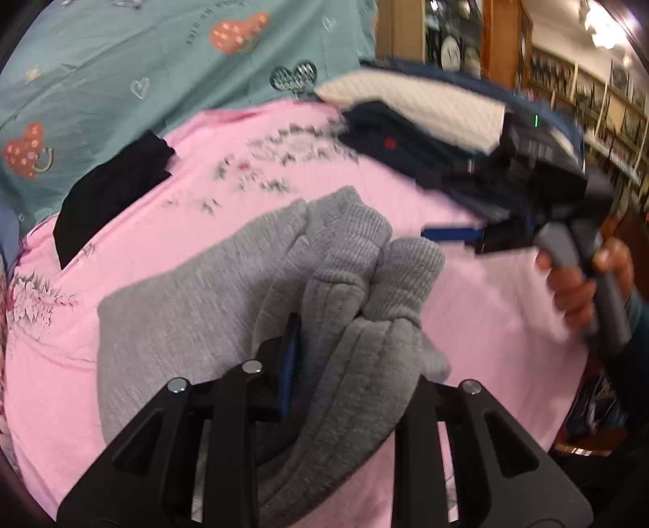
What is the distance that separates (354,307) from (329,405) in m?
0.039

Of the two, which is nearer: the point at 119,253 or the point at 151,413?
the point at 151,413

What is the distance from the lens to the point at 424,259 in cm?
9.3

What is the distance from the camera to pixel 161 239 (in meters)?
0.287

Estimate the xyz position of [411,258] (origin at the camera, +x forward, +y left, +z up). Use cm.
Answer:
(9.5, -3.5, 0.0)

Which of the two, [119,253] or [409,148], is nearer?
[119,253]

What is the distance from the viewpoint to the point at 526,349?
0.564 ft

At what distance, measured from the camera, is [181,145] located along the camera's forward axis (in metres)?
0.415

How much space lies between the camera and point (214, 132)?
0.451m

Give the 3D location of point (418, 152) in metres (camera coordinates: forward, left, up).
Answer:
(0.384, -0.165, 0.184)

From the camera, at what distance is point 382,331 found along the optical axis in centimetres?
8.1

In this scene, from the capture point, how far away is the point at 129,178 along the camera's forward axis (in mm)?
309

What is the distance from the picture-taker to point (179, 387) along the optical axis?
6.1 cm

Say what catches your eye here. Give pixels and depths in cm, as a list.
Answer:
- pink sheet (406, 203): 33.4 cm

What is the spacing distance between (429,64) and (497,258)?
2.045 ft

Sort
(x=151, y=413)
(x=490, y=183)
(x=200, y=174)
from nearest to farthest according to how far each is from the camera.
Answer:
(x=151, y=413)
(x=490, y=183)
(x=200, y=174)

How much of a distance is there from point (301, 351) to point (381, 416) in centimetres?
4.6

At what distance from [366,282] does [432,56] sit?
157.5 cm
